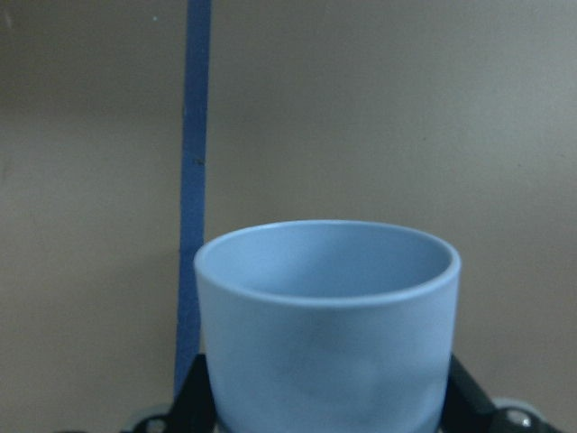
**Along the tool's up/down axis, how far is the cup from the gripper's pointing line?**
In the gripper frame, the vertical correction needed to align with the cup is 3.4 cm up.

